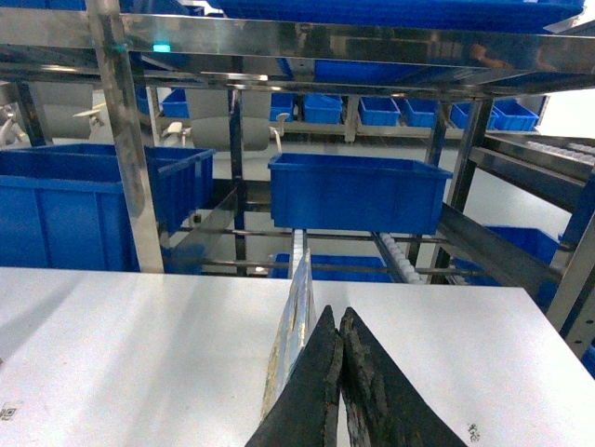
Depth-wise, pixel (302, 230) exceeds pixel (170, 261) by 391 millimetres.
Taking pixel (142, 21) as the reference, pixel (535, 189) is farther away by 432 millimetres.
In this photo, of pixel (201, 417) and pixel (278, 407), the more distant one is pixel (201, 417).
